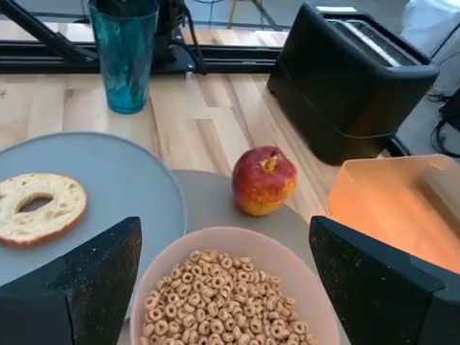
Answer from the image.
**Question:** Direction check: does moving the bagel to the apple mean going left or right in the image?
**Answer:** Right.

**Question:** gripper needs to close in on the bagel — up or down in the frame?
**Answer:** Down.

